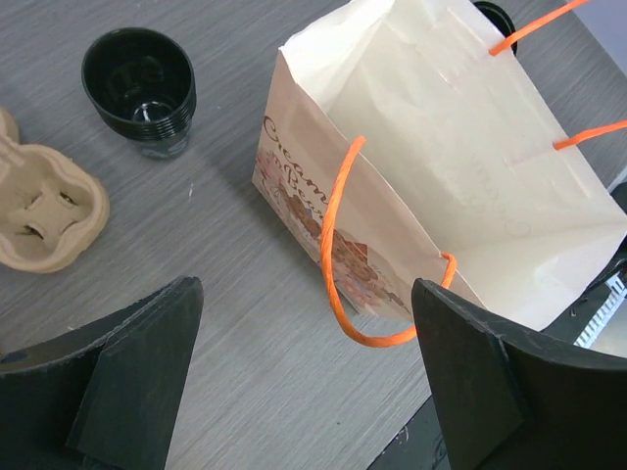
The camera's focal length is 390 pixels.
Operator: Is the surface at <422, 117> nearer the camera than the surface at <303, 270>, or is it the reverse?
Robot: Pretty sure it's the surface at <422, 117>.
Operator: Is the surface at <226, 336> nearer the camera than the surface at <444, 34>, or is it the reverse?
Robot: Pretty sure it's the surface at <444, 34>.
Operator: Is the surface at <303, 150> nearer the camera than the surface at <299, 306>, or is it the reverse?
Robot: Pretty sure it's the surface at <303, 150>.
Operator: dist the surface at <444, 34> to the surface at <303, 150>? [m]
Robot: About 0.12 meters, straight-line.
Operator: What distance is the surface at <168, 27> from the camera at? [m]
Robot: Estimated at 0.47 meters.
Operator: Next, the distance between the surface at <226, 336> and the surface at <422, 117>. [m]
Robot: Straight line: 0.30 meters.
